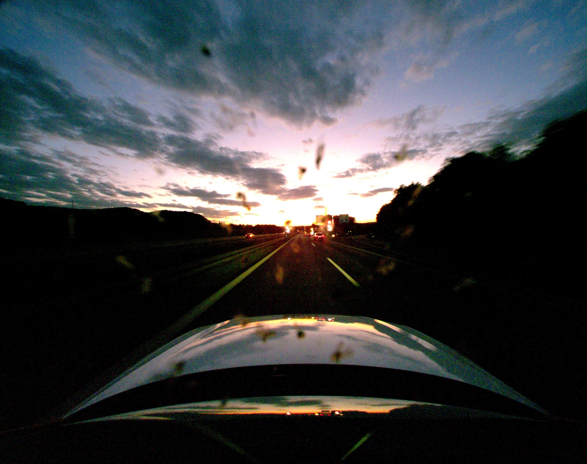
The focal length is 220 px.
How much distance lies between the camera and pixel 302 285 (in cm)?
635

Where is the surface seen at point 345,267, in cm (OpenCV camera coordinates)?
(202, 154, 920)

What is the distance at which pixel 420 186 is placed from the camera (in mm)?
49916

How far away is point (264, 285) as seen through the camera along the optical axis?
20.5 ft

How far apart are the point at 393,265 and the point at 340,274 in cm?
336

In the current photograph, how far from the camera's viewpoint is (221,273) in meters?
7.85

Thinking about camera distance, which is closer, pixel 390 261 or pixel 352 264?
pixel 352 264

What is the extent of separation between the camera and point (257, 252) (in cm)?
1498

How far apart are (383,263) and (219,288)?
768 centimetres

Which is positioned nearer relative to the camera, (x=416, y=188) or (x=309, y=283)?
(x=309, y=283)

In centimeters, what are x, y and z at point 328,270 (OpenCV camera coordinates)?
(121, 155, 864)

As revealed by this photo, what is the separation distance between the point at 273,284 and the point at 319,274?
193 centimetres

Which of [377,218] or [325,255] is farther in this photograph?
[377,218]

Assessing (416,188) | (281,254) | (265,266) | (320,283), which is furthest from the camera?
(416,188)

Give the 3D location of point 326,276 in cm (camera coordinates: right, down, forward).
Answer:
(98, 153, 740)

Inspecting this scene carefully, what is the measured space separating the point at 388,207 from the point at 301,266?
6548 centimetres

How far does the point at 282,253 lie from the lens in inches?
623

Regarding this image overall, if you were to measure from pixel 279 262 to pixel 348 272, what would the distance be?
13.6 feet

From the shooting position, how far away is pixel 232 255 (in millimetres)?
9560

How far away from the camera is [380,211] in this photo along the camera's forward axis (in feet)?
225

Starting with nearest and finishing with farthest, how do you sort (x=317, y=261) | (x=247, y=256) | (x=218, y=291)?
1. (x=218, y=291)
2. (x=317, y=261)
3. (x=247, y=256)

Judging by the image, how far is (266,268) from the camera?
937cm

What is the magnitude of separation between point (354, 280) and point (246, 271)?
4.23 metres
